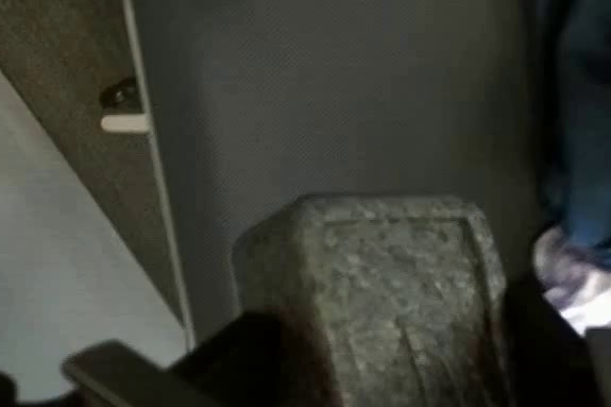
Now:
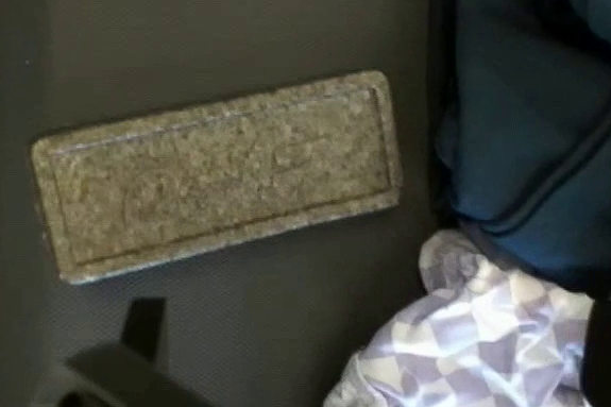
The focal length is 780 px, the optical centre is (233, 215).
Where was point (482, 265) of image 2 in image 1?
[591, 274]
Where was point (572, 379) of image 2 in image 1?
out of view
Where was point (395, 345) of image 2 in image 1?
hidden
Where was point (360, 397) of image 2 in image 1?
hidden
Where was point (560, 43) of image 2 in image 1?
out of view
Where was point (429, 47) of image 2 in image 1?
[530, 77]
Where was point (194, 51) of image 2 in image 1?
[325, 128]
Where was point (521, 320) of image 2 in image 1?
out of view
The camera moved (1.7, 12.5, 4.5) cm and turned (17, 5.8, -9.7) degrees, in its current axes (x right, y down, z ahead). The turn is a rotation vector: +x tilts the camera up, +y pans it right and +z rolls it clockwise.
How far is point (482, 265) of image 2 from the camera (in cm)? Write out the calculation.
In image 1: (591, 274)
Lens distortion: small
With the camera's turn undone = (591, 274) rotated by (-17, -5.8, 9.7) degrees = (488, 568)
Disparity in y = 568 - 265 = 303 px
Pixels from centre = 568 - 215 = 353 px
Depth = (focal length * move down - pixels from centre * move ahead) / disparity = (780 * 12.5 - 353 * 4.5) / 303 = (9750 - 1588.5) / 303 = 8161.5 / 303 = 26.9 cm
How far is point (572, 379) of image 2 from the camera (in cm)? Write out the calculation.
In image 1: out of view, so can't triangulate
Depth by eye ≈ 27.5 cm
